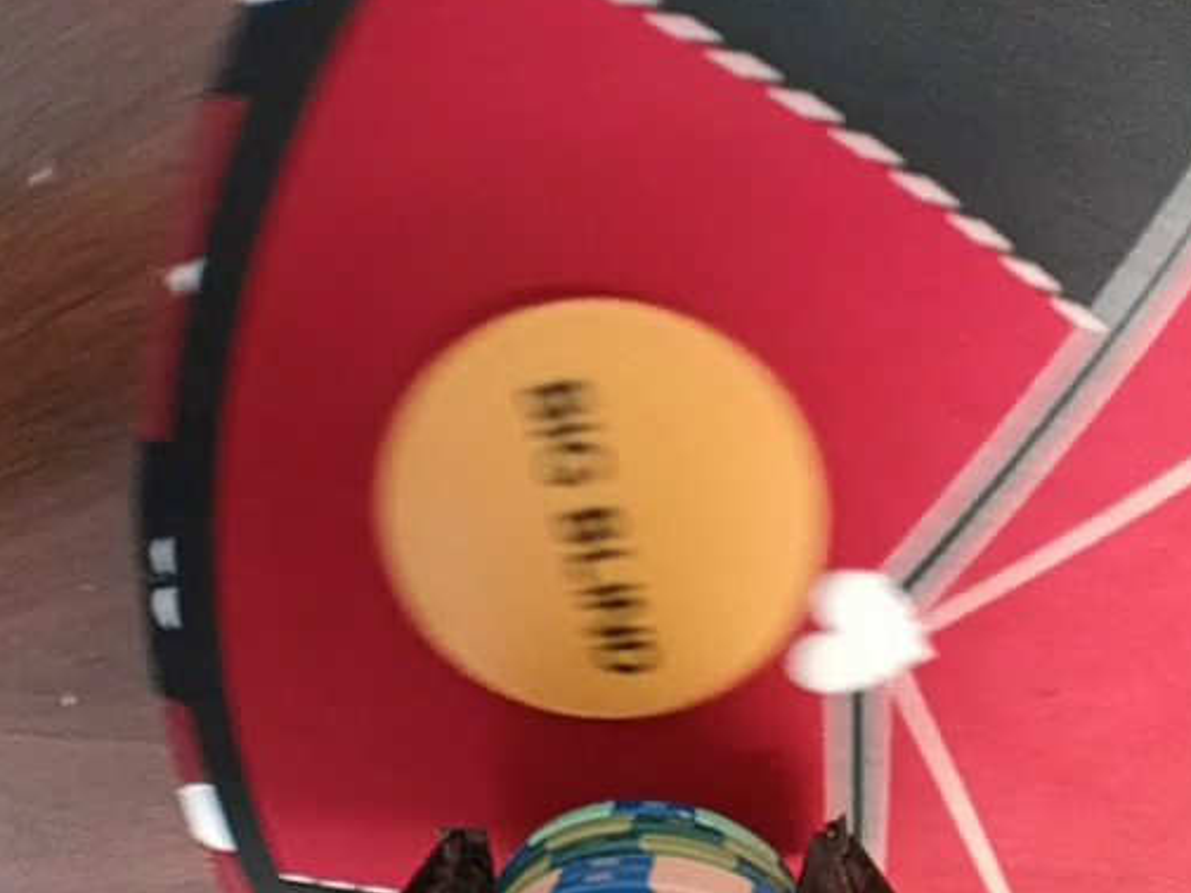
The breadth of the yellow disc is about 5.2 cm.
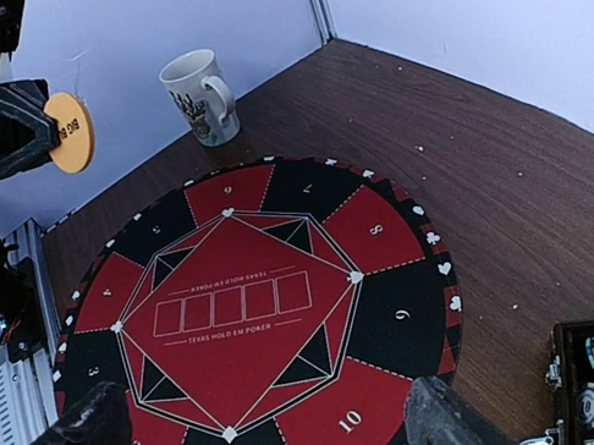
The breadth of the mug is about 8.2 cm.
